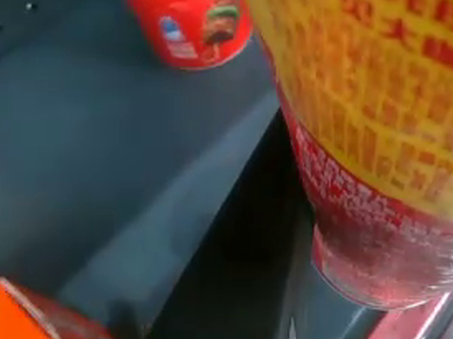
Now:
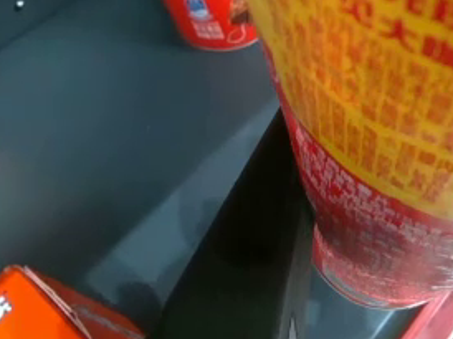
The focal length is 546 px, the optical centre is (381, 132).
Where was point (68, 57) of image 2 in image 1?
[47, 76]
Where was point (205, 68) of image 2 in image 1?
[180, 86]
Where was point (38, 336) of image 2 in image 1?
out of view
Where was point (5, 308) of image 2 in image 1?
out of view
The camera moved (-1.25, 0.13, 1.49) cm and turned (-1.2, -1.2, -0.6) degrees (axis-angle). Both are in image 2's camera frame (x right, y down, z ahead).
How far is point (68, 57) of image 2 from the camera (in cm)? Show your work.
In image 1: (47, 76)
Lens distortion: small
With the camera's turn undone = (47, 76) rotated by (1.2, 1.2, 0.6) degrees = (62, 62)
Shift in x = 62 - 68 = -6 px, too small to triangulate
Depth ≈ 32.4 cm
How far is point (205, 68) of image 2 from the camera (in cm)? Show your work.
In image 1: (180, 86)
Lens distortion: small
With the camera's turn undone = (180, 86) rotated by (1.2, 1.2, 0.6) degrees = (193, 73)
Shift in x = 193 - 205 = -12 px
Pixels from centre = 193 - 381 = -188 px
Depth = (focal length · move right - pixels from centre · move ahead) / shift = (546 · (-1.25) - (-188) · 1.49) / (-12) = (-682.5 - (-280.12)) / (-12) = -402.38 / (-12) = 33.5 cm
